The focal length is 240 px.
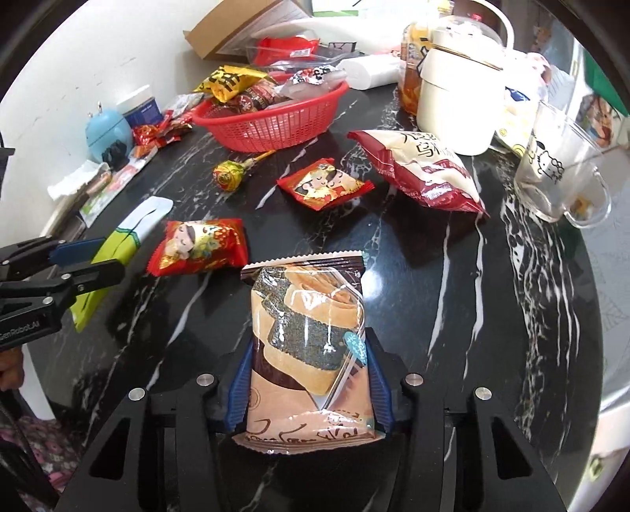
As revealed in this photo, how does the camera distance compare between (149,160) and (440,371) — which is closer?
(440,371)

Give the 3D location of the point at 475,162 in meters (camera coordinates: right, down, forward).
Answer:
(0.192, -0.124, 0.212)

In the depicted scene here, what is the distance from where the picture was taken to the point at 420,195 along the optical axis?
0.134m

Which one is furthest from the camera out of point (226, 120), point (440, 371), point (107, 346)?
point (226, 120)

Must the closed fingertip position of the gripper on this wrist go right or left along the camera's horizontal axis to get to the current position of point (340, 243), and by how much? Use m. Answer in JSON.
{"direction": "right", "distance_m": 0.020}

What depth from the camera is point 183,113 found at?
1.170 feet

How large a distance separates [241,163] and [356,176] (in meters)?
0.122

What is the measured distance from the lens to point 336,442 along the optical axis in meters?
0.078

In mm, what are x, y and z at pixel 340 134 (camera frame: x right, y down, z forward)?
(36, -156, 249)

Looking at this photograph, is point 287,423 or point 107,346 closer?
point 287,423

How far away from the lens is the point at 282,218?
7.19 inches

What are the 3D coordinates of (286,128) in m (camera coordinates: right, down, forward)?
(-0.021, -0.129, 0.196)

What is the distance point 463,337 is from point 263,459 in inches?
5.26

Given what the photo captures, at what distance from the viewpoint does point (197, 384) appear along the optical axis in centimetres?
7.2

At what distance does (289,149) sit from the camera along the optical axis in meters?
0.237

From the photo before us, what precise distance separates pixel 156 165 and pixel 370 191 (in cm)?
28.6

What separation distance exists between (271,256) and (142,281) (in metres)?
0.113

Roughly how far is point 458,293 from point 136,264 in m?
0.254

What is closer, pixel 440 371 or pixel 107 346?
pixel 440 371

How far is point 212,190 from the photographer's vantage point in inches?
8.40

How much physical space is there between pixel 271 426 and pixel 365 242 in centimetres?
12.8

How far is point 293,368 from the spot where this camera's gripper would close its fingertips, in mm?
34

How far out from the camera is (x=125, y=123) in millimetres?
274

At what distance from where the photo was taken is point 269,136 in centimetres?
20.2

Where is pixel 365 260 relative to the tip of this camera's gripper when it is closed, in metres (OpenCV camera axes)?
(0.035, -0.042, 0.027)

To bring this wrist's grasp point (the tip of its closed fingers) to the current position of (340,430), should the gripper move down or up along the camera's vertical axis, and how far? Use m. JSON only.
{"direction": "down", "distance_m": 0.027}

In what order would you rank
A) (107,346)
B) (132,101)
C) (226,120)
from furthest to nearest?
(132,101)
(226,120)
(107,346)
